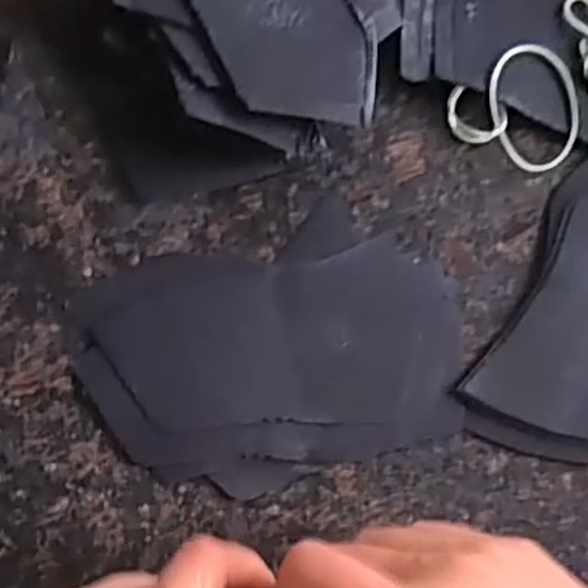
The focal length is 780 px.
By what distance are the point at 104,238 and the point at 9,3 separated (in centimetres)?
11.9

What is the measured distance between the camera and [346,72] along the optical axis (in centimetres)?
34.2

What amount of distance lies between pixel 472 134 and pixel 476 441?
0.441ft

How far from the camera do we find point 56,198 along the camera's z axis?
1.127 ft

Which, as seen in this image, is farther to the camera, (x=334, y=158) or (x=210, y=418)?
(x=334, y=158)

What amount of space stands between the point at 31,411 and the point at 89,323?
0.146ft

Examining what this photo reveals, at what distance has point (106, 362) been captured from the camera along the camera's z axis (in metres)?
0.32

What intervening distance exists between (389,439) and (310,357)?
0.05 meters

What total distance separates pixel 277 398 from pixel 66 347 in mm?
92

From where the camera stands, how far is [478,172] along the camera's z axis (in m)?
0.36

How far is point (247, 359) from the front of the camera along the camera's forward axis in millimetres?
324

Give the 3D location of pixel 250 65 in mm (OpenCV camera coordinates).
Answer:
(-19, -90, 332)

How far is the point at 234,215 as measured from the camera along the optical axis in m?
0.35

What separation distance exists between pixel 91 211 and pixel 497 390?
0.19 m

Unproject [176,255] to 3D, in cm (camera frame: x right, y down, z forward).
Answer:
(-5.2, -1.6, 34.3)

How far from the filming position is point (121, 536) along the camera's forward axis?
305 mm

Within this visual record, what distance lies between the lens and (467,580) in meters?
0.23

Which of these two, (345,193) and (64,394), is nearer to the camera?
(64,394)

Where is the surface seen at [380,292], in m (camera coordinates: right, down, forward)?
(0.036, 0.001, 0.341)

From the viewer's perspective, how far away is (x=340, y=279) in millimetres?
341

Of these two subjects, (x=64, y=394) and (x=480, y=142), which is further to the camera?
(x=480, y=142)
